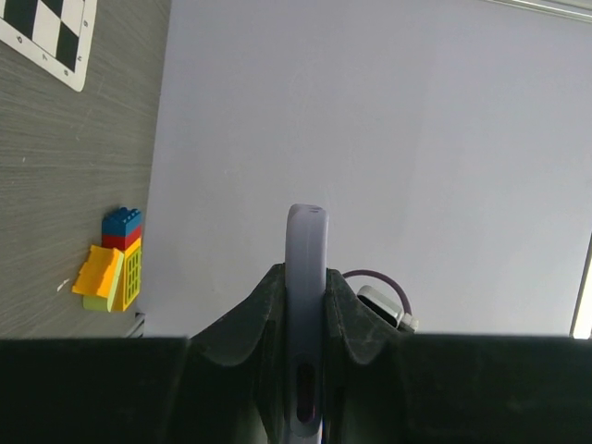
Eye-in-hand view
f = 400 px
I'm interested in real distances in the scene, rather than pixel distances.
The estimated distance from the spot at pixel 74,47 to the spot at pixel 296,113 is 17 inches.
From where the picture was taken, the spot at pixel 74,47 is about 16 inches away.
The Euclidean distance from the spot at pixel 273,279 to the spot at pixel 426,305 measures 31 inches.
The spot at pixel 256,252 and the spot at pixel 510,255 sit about 21 inches from each other.
